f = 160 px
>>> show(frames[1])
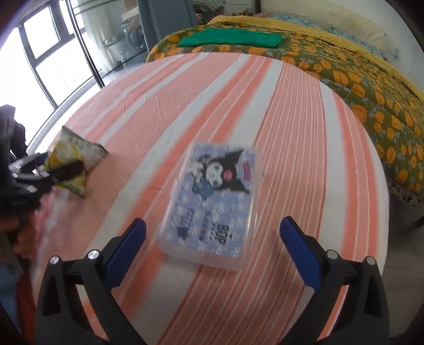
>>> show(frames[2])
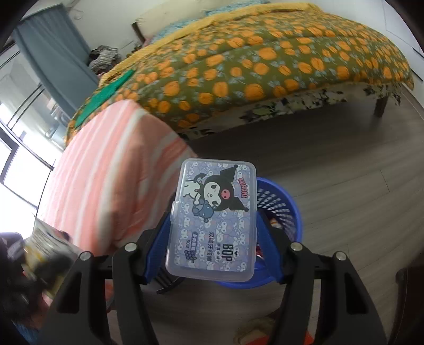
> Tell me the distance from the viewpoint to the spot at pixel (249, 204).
Around 11.0 cm
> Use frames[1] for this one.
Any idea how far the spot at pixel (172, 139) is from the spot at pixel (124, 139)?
Around 7.7 cm
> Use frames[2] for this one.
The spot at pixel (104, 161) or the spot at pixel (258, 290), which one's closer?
The spot at pixel (104, 161)
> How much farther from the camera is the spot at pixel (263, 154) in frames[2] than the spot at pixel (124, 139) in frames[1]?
48.9 cm
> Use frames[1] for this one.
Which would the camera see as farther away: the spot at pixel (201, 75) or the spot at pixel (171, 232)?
The spot at pixel (201, 75)
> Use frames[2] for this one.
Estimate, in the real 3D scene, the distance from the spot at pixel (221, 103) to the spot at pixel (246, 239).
Around 39.0 cm
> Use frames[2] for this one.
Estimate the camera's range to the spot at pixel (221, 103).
Around 41.0 cm
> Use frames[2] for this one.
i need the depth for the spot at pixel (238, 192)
Around 11.4 cm
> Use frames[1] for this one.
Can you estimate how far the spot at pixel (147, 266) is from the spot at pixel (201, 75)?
Around 31.0 cm
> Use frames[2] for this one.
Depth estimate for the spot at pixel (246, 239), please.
Around 9.9 cm
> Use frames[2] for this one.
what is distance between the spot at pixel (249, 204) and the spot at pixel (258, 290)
Around 51.3 cm
